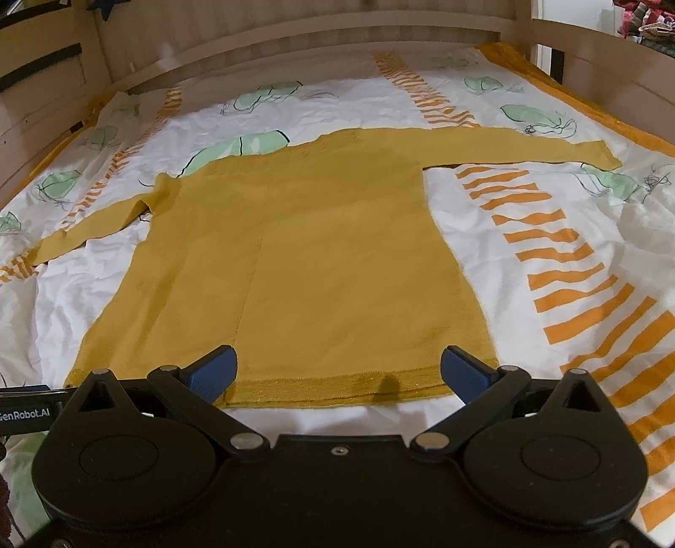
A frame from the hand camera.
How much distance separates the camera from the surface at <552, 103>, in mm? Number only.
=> 509
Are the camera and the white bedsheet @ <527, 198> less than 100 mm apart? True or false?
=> false
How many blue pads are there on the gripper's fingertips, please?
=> Two blue pads.
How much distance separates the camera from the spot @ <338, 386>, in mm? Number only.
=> 194
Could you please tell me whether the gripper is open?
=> Yes, it's open.
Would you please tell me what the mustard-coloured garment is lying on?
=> A bed with a patterned white sheet.
